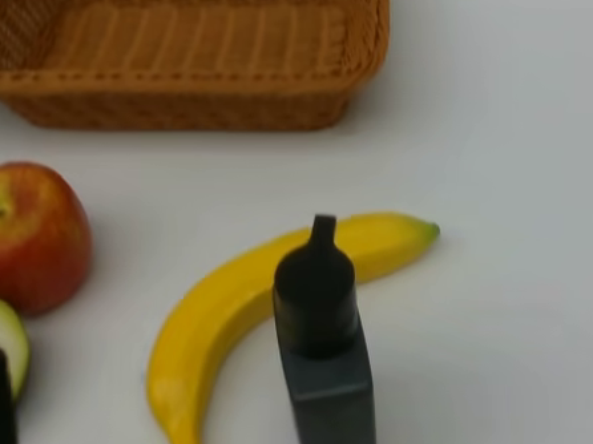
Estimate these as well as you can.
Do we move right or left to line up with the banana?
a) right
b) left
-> b)
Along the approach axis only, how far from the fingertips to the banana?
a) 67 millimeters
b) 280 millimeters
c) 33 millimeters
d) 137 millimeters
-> b)
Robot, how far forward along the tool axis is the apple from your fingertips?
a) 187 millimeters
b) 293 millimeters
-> b)
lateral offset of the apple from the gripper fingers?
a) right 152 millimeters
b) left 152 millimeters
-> b)
